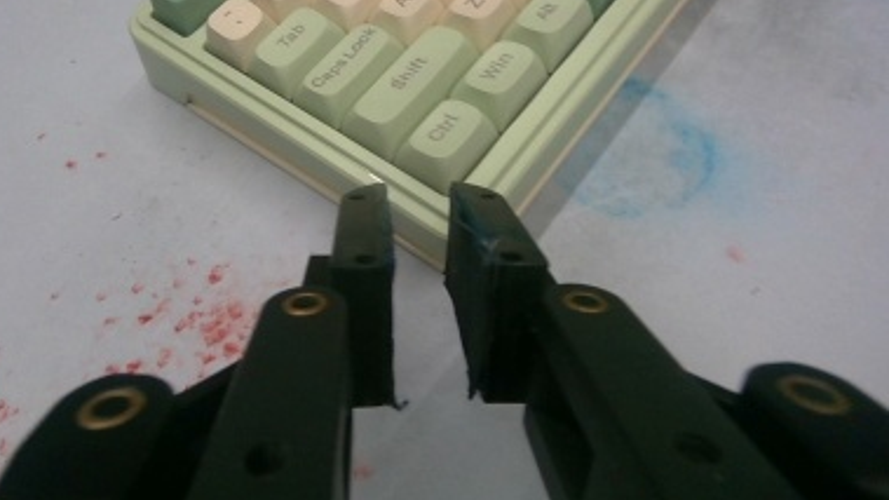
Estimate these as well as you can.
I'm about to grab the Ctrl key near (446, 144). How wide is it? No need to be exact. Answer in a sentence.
To grasp the Ctrl key near (446, 144), the gripper must open about 0.02 meters.
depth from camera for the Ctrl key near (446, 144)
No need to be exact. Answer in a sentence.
From the lens, the Ctrl key near (446, 144) is about 0.12 meters away.
